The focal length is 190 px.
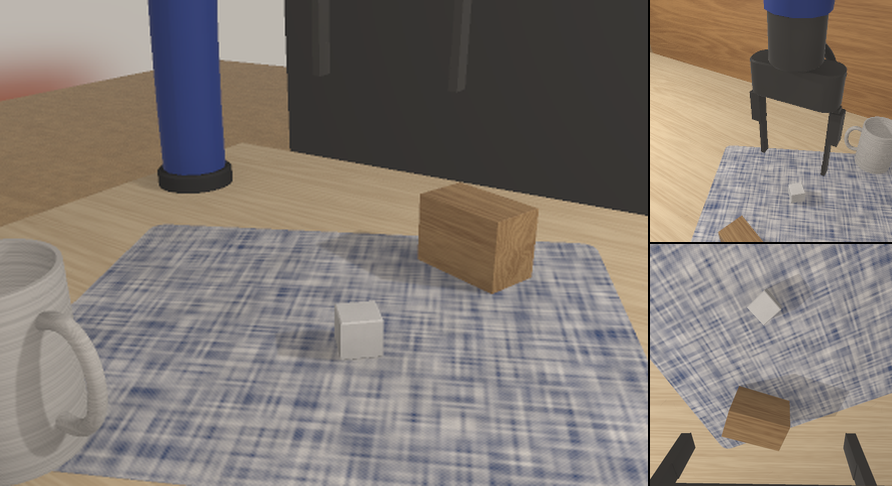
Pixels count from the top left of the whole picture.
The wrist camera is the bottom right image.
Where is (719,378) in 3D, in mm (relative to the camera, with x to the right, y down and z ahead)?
(-83, 23, 322)

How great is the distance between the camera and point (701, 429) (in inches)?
14.65

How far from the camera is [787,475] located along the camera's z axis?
416 millimetres

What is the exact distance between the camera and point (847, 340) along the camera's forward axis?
0.914 feet

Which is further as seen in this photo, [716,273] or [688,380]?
[688,380]

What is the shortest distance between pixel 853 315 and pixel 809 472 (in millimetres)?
335

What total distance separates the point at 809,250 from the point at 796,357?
14.2 cm

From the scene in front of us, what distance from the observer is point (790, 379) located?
31.4 cm

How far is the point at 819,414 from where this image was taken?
1.118 feet

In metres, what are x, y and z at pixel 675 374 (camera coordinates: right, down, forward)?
(-0.153, 0.015, 0.324)

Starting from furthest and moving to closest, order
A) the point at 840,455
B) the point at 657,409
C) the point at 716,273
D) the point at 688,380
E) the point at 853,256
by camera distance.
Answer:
1. the point at 840,455
2. the point at 657,409
3. the point at 688,380
4. the point at 716,273
5. the point at 853,256

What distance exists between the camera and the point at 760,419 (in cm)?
27.1

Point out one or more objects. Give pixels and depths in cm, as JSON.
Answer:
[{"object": "block", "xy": [764, 306], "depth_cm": 23.8}]

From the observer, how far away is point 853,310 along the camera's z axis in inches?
10.23

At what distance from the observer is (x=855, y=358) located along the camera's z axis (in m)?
0.290

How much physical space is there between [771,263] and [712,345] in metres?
0.142

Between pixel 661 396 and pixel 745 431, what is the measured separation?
0.167m
